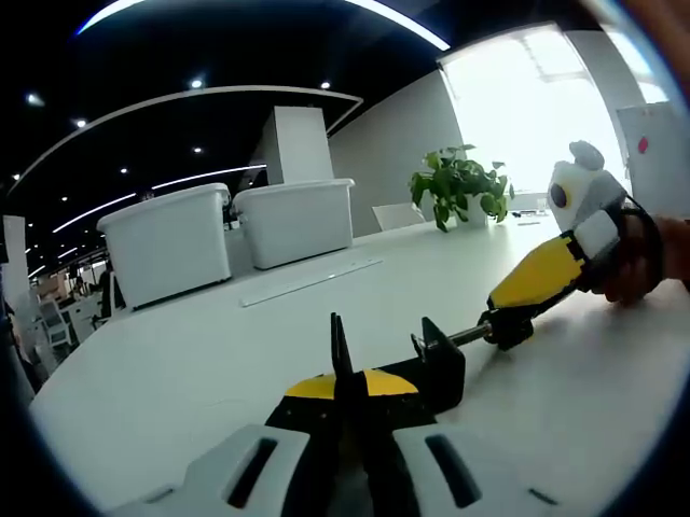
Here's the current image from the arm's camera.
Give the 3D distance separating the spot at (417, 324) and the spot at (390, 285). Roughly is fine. ~13cm
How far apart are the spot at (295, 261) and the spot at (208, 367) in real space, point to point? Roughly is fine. ~59cm
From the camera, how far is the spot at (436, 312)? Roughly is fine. ~20cm
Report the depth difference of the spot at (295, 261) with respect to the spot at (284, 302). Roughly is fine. ~41cm
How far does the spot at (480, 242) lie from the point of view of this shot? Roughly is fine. ~48cm
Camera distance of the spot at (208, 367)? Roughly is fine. ~16cm
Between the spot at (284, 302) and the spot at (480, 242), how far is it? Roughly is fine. ~44cm
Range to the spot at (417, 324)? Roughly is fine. ~19cm
